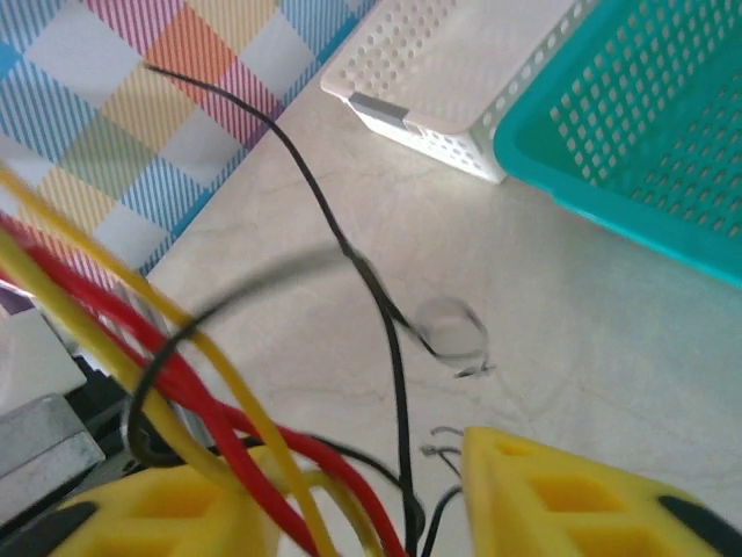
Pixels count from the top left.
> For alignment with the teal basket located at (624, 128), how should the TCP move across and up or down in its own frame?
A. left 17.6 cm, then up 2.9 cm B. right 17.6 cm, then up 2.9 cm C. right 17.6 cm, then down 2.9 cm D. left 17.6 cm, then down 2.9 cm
B. right 17.6 cm, then up 2.9 cm
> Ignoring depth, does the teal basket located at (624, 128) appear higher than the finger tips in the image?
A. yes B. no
A. yes
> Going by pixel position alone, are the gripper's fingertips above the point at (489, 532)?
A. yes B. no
A. yes
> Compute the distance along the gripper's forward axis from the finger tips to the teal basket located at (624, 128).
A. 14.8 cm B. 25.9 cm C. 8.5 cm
B. 25.9 cm
